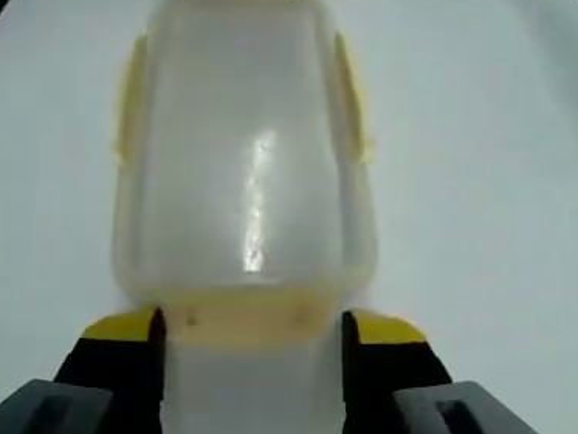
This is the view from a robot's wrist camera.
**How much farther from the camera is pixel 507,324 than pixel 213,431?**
2.8 cm

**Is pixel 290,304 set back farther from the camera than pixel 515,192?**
no

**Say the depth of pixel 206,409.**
11.5 cm

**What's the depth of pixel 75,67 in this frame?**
14.4 cm

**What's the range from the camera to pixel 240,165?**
14.1 cm

